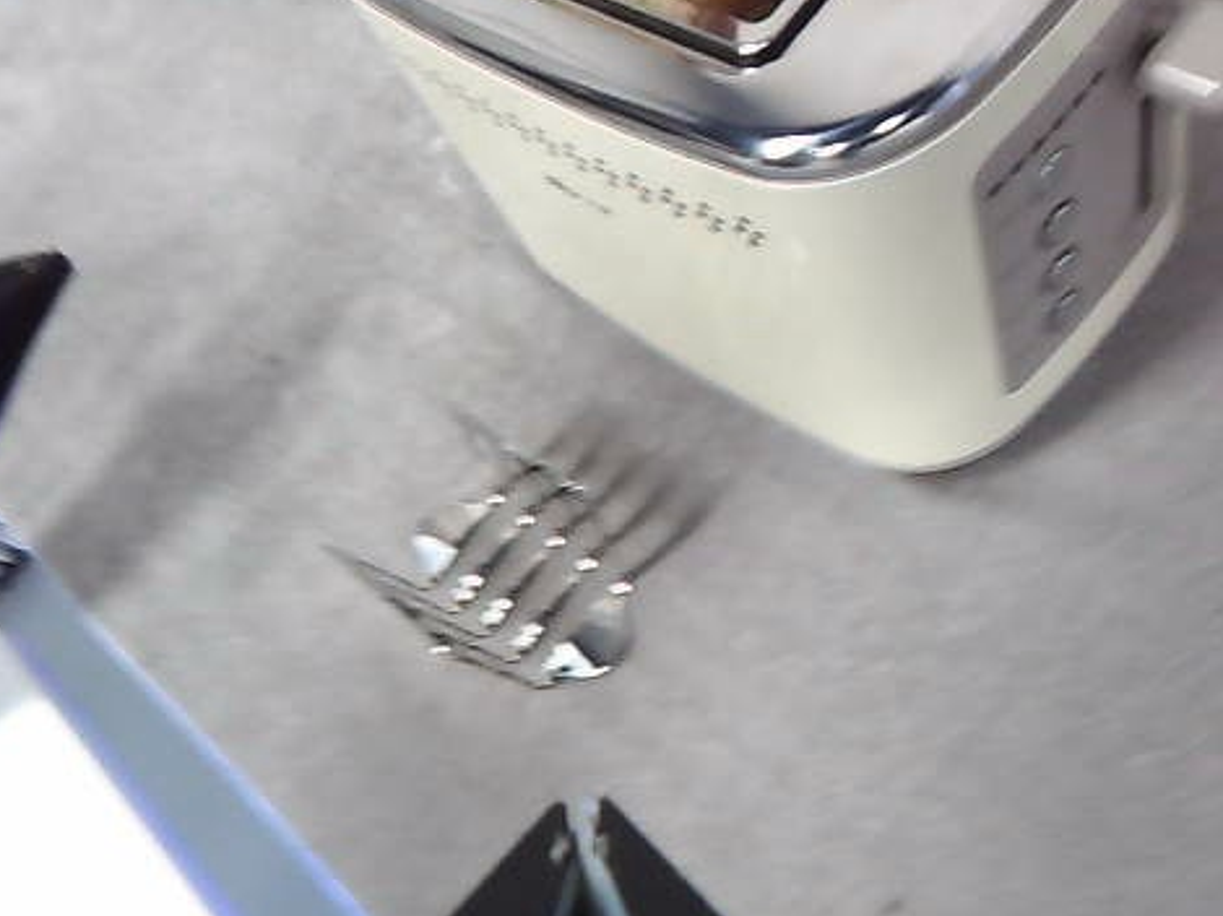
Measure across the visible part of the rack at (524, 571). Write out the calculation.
Physical span ≈ 10.9 cm
Edge pixels: (449, 656), (576, 432)
Span in the image = √((576 − 449)² + (656 − 432)²) = 257 px
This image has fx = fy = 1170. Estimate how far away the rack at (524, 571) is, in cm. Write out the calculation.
Depth = focal length × physical span ÷ span in the image = 1170 × 10.9 ÷ 257 = 49.6 cm
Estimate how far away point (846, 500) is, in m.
0.436
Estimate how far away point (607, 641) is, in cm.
45.5
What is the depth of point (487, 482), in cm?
50.6
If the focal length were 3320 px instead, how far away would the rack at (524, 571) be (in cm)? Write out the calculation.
Depth = focal length × physical span ÷ span in the image = 3320 × 10.9 ÷ 257 = 140.8 cm
